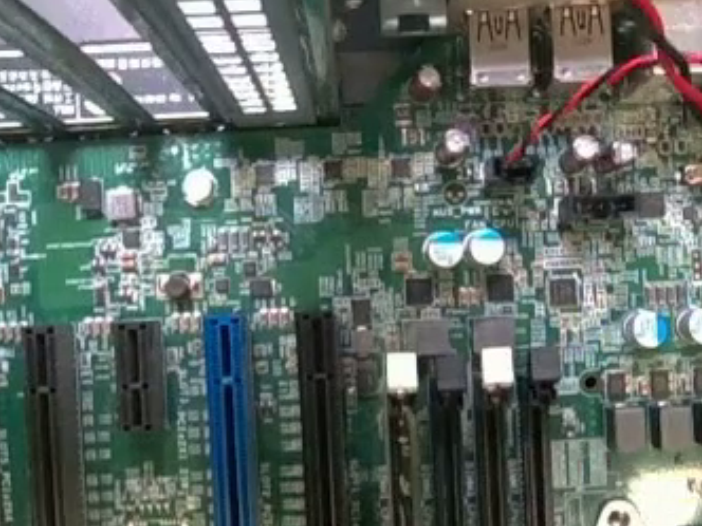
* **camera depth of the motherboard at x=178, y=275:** 192 millimeters
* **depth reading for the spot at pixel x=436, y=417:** 188 millimeters
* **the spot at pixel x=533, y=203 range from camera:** 194 millimeters
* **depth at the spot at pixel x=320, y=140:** 195 millimeters
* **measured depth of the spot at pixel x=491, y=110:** 194 millimeters
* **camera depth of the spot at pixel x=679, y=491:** 190 millimeters
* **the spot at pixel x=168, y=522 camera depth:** 192 millimeters
